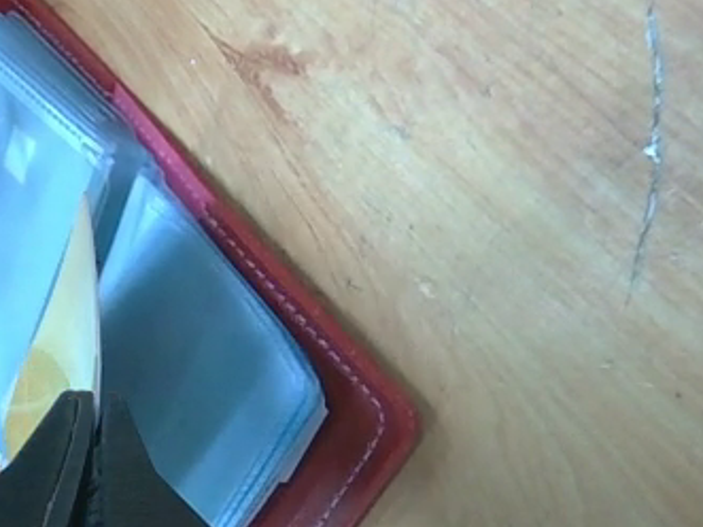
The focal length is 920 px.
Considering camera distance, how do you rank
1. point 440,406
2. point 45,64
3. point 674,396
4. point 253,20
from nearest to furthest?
point 674,396 < point 440,406 < point 253,20 < point 45,64

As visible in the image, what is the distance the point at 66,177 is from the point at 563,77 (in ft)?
0.336

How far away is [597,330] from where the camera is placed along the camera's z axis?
128 millimetres

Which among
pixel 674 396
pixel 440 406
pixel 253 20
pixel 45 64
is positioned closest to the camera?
pixel 674 396

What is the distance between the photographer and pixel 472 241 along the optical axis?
0.140m

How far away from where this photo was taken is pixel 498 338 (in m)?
0.138

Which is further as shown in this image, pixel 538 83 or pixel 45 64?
pixel 45 64

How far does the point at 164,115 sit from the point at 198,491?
7.6cm

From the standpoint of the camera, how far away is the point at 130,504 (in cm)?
9.2

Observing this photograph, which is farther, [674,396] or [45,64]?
[45,64]

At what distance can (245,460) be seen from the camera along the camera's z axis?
0.515 feet

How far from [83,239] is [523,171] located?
0.085 metres

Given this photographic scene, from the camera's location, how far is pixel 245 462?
15.7 centimetres

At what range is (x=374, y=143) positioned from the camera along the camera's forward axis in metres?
0.150

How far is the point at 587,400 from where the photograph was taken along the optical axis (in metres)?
0.129

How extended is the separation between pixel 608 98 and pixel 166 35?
93 millimetres

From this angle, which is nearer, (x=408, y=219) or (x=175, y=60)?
(x=408, y=219)

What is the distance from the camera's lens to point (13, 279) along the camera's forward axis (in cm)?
19.9

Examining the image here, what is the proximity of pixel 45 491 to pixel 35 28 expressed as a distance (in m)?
0.151

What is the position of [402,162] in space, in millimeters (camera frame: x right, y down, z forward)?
(7, -15, 147)

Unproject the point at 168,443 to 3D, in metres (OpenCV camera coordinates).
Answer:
(-0.034, 0.034, 0.170)

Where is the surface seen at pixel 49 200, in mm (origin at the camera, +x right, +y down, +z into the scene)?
(-64, -14, 189)
